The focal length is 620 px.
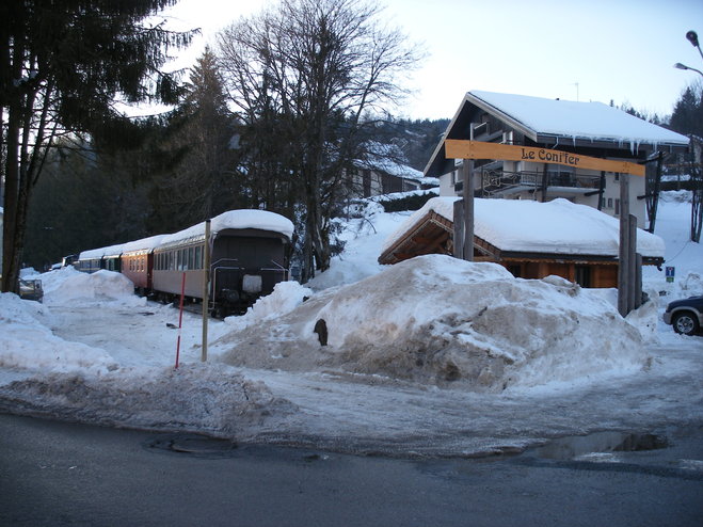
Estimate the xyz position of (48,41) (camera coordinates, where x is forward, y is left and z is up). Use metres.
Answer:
(14.80, 7.24, 5.31)

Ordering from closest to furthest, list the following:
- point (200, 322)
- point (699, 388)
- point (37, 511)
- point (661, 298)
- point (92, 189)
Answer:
1. point (37, 511)
2. point (699, 388)
3. point (200, 322)
4. point (661, 298)
5. point (92, 189)

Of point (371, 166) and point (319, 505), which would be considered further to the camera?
point (371, 166)

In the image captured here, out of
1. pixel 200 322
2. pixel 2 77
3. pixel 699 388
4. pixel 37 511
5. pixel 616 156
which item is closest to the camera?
pixel 37 511

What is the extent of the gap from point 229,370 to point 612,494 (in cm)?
524

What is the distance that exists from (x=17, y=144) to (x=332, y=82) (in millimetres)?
15750

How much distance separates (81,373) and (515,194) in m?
34.2

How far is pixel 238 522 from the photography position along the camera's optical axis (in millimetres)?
3886

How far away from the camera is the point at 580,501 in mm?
4282

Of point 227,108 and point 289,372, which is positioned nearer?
point 289,372

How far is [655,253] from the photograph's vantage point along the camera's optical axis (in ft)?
66.5

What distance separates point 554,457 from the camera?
17.8 ft

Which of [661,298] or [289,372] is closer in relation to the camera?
[289,372]

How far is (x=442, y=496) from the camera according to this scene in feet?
14.3

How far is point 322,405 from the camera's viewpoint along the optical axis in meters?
7.13

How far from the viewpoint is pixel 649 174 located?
54203mm

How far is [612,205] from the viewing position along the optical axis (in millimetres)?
39957

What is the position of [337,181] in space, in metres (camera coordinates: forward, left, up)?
(30.58, 0.68, 4.03)

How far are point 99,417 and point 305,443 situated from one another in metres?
2.33

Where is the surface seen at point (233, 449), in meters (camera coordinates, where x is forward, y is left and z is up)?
(5.52, 1.06, -1.66)

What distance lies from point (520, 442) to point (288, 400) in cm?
258

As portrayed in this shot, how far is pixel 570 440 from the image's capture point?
6012 mm

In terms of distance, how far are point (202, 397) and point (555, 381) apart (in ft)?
15.4
